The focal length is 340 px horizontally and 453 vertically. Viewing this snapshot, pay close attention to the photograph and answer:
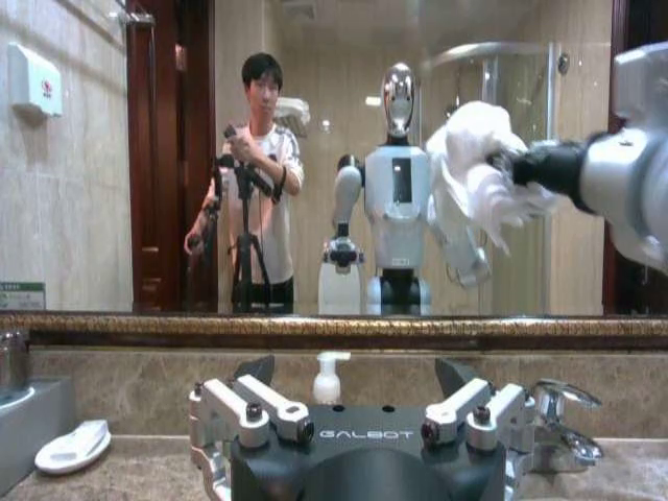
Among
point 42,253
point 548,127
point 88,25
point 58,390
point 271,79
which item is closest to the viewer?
point 58,390

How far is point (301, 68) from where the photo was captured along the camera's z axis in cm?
306.9

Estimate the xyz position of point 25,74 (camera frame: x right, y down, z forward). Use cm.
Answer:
(-75.2, -32.2, 81.3)

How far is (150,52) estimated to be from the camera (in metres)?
1.915

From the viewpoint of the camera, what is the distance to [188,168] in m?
1.991

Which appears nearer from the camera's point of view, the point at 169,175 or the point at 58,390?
the point at 58,390

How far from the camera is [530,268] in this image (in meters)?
2.333

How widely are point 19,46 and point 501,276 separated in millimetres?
2784

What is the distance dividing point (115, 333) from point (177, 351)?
0.121m

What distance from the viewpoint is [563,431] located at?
0.532 m

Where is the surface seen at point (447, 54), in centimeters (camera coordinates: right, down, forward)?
(80.4, -108.9, 245.4)

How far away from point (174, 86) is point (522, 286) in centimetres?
250.8

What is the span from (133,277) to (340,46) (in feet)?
7.903

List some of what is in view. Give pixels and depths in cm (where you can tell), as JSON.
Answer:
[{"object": "chrome faucet", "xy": [550, 410], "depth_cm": 55.3}, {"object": "mirror", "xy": [125, 157]}, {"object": "towel", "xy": [474, 167]}]

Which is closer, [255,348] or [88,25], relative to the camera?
[255,348]

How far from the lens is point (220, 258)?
2.017m

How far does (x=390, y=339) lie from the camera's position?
2.105 feet

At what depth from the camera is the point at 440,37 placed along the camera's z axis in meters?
2.899
